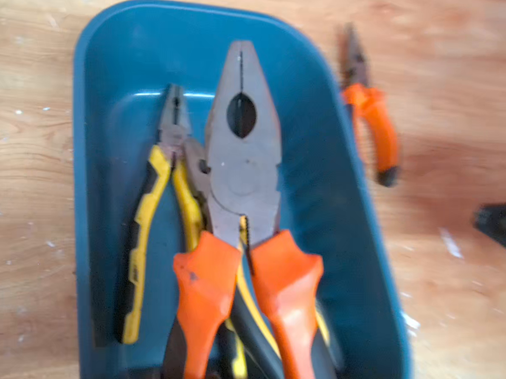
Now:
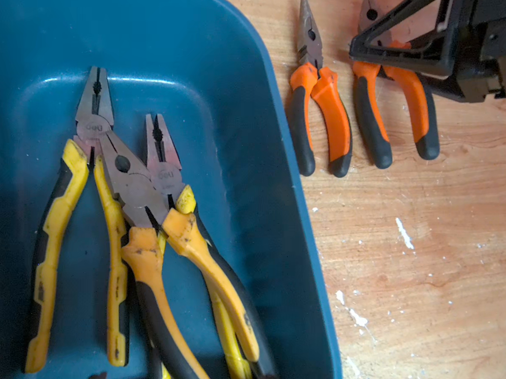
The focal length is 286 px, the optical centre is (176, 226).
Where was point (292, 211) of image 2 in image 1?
[359, 210]
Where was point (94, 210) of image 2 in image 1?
[172, 207]
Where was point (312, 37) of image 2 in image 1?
[359, 60]
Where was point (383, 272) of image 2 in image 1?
[431, 277]
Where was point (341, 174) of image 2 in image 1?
[390, 184]
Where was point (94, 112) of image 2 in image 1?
[175, 123]
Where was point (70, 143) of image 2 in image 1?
[156, 148]
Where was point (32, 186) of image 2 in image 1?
[121, 185]
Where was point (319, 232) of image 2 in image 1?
hidden
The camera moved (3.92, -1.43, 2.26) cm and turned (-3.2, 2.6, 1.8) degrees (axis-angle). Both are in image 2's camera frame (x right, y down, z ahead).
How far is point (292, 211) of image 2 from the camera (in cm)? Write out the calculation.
Same point in image 1: (359, 210)
Lens distortion: small
Without the rotation = (359, 210) rotated by (3.2, -2.6, -1.8) degrees = (341, 189)
Disparity in x = 341 - 292 = 49 px
Pixels from centre = 341 - 176 = 165 px
Depth = (focal length * move right - pixels from centre * move ahead) / disparity = (286 * 3.92 - 165 * 2.26) / 49 = (1121.12 - 372.9) / 49 = 748.22 / 49 = 15.3 cm
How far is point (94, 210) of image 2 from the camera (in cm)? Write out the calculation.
Same point in image 1: (172, 207)
Lens distortion: small
Without the rotation = (172, 207) rotated by (3.2, -2.6, -1.8) degrees = (158, 191)
Disparity in x = 158 - 94 = 64 px
Pixels from centre = 158 - 176 = -18 px
Depth = (focal length * move right - pixels from centre * move ahead) / disparity = (286 * 3.92 - (-18) * 2.26) / 64 = (1121.12 - (-40.68)) / 64 = 1161.8 / 64 = 18.2 cm
